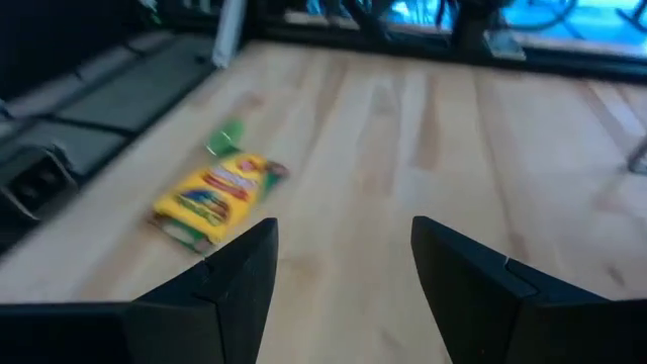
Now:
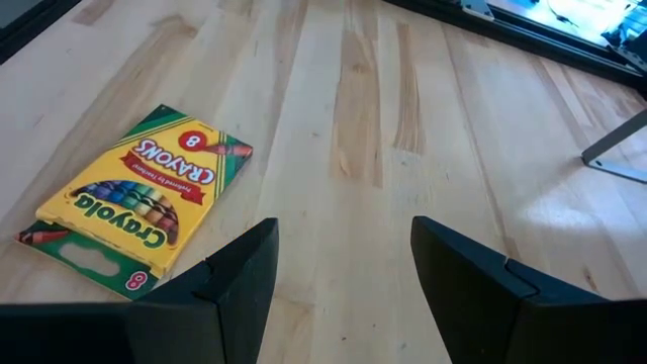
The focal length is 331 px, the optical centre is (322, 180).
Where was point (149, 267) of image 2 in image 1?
[209, 237]
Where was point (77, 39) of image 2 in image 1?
[187, 116]
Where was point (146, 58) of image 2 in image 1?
[226, 121]
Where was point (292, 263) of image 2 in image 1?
[308, 242]
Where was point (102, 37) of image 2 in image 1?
[202, 113]
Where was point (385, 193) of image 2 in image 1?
[394, 198]
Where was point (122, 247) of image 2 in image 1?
[195, 224]
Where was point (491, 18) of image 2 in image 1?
[524, 57]
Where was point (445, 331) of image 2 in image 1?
on the gripper
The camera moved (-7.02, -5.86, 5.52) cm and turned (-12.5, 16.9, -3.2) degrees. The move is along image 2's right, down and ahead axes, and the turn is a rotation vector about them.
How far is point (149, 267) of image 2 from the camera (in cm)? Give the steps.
Match in image 1: (209, 237)
Lens distortion: small
With the camera's turn undone = (209, 237) rotated by (12.5, -16.9, 3.2) degrees = (84, 157)
Shift in y = 157 - 267 = -110 px
Pixels from centre = 157 - 180 = -23 px
Depth = (focal length * move down - pixels from centre * move ahead) / shift = (331 * (-5.86) - (-23) * 5.52) / (-110) = (-1939.66 - (-126.96)) / (-110) = -1812.7 / (-110) = 16.5 cm
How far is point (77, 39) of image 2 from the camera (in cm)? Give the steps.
Match in image 1: (187, 116)
Lens distortion: small
With the camera's turn undone = (187, 116) rotated by (12.5, -16.9, 3.2) degrees = (42, 1)
Shift in y = 1 - 39 = -38 px
Pixels from centre = 1 - 180 = -179 px
Depth = (focal length * move down - pixels from centre * move ahead) / shift = (331 * (-5.86) - (-179) * 5.52) / (-38) = (-1939.66 - (-988.08)) / (-38) = -951.58 / (-38) = 25.0 cm
